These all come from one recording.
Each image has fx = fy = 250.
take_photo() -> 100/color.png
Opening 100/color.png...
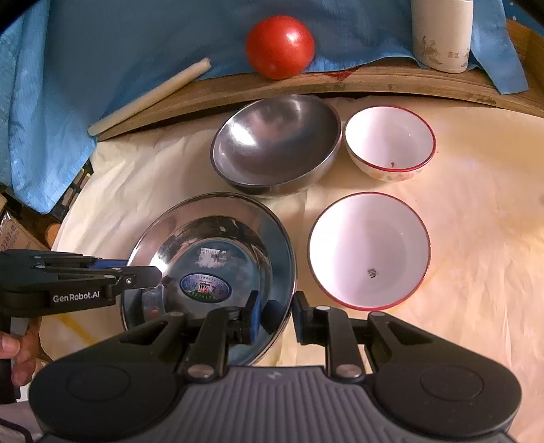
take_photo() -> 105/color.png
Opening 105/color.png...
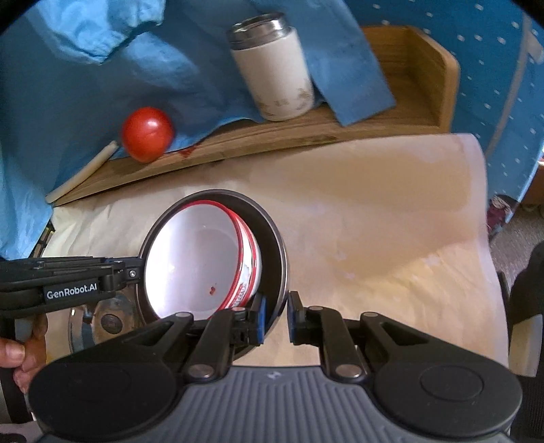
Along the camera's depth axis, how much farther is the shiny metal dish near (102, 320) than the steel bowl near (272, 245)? 12.4 cm
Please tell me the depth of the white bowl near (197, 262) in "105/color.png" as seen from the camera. 16.1 cm
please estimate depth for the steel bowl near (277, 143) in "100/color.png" 23.8 cm
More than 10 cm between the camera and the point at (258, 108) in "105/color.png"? yes
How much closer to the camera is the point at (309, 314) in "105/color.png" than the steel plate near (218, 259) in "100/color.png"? 9.6 cm
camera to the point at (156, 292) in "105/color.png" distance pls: 15.8 cm
